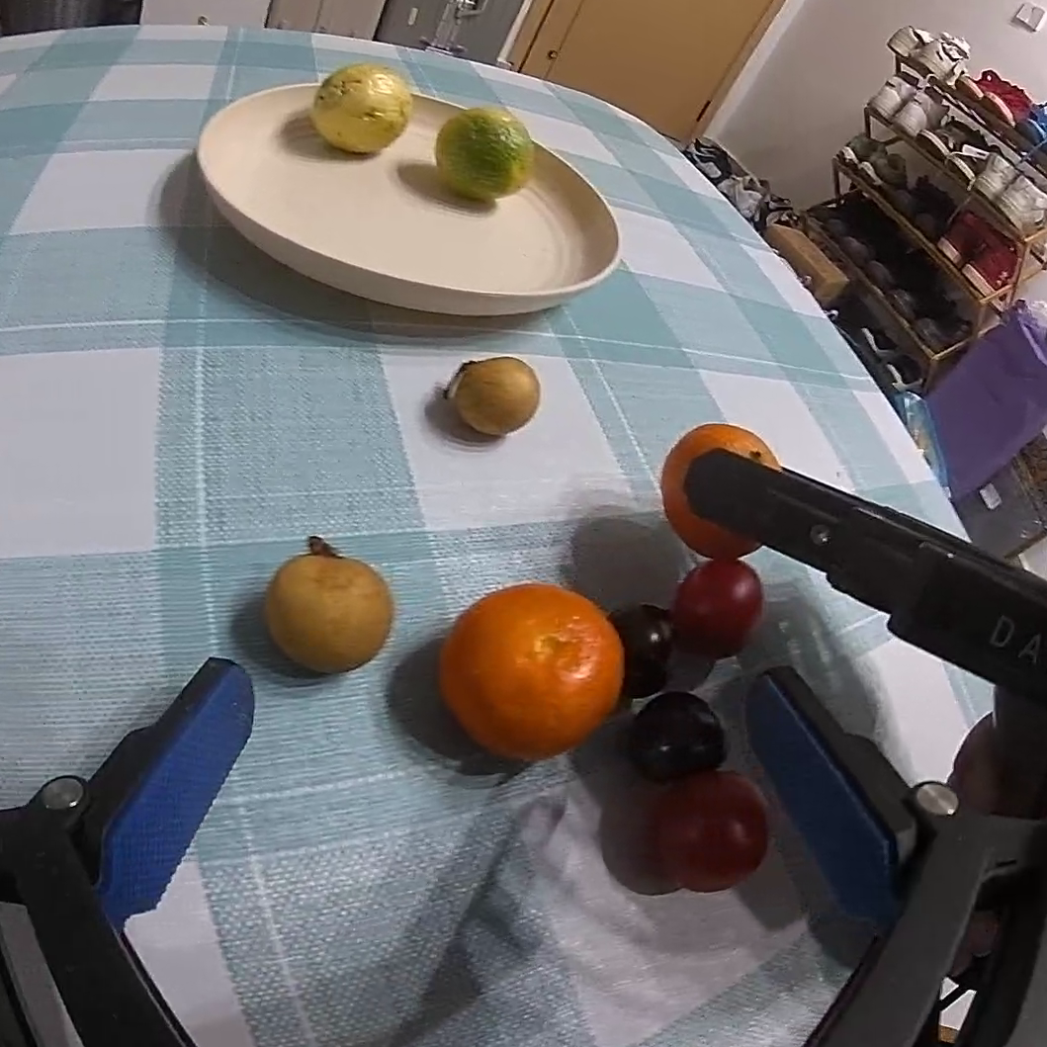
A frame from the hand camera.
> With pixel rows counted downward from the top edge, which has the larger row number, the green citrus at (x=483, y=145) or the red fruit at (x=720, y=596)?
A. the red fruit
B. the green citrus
A
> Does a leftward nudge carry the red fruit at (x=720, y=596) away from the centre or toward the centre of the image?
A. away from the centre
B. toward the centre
B
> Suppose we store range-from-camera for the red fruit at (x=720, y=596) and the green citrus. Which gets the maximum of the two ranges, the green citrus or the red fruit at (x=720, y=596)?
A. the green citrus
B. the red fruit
A
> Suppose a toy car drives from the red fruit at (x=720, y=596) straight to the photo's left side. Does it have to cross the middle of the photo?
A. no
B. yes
B
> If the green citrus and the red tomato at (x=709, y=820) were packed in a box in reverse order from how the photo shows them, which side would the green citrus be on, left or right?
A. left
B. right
B
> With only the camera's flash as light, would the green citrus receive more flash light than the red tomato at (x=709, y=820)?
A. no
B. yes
A
